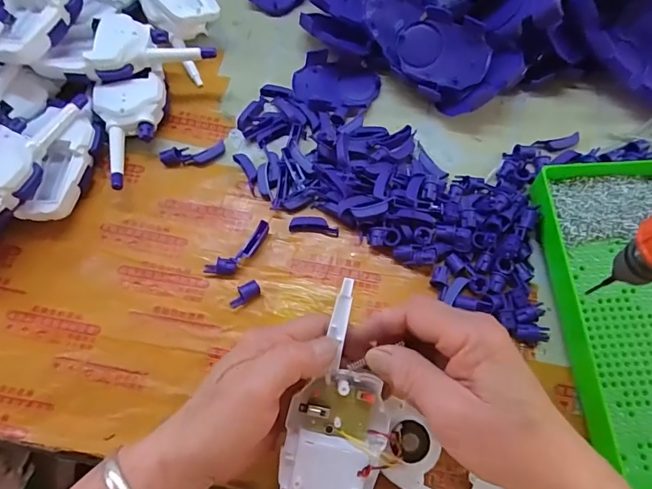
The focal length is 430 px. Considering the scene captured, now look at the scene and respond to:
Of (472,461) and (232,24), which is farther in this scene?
(232,24)

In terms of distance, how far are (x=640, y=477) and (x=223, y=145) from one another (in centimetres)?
42.5

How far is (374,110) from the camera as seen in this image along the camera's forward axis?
1.407ft

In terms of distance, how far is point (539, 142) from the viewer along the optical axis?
0.405 meters

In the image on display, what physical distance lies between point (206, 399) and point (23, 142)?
281mm

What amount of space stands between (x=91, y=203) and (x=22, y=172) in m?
0.062

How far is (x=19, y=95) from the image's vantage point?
1.336 feet

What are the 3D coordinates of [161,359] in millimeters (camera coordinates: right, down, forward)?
(-131, 91, 346)

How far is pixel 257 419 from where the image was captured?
240 mm

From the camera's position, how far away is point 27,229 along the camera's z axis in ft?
1.276

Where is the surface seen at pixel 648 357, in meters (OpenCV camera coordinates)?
(0.246, 0.086, 0.332)

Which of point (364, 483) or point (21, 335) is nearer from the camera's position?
point (364, 483)

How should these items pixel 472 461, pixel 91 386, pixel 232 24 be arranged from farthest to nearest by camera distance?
pixel 232 24 → pixel 91 386 → pixel 472 461

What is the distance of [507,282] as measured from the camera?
1.172 ft

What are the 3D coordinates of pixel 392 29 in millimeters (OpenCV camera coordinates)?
(66, -212, 427)

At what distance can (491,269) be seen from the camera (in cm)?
36.0

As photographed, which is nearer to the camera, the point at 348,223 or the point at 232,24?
the point at 348,223

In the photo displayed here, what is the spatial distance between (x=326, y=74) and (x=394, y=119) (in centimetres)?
8.6

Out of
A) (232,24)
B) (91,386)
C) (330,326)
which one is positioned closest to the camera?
(330,326)

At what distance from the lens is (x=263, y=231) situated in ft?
1.232

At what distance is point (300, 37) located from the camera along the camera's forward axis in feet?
1.534

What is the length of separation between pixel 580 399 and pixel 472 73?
0.295 meters

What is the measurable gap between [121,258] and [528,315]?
341mm
